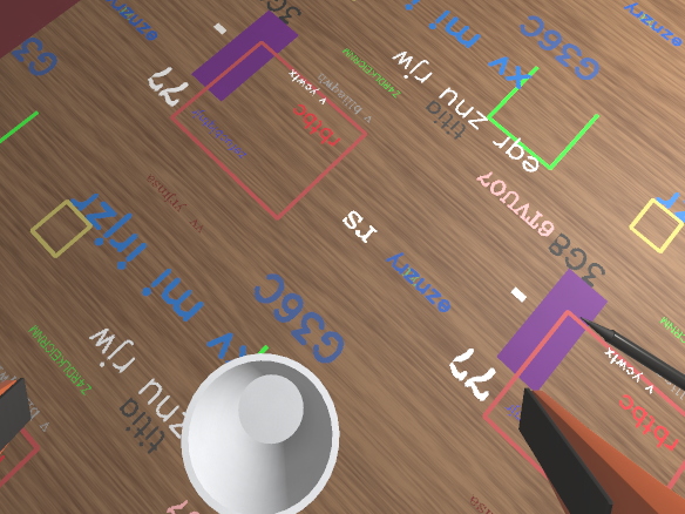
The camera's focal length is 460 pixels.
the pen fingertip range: 30.5 cm.
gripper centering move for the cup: 2.7 cm to the left, 13.5 cm down.
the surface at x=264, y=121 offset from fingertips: 3.3 cm to the left, 5.1 cm up, 26.7 cm forward.
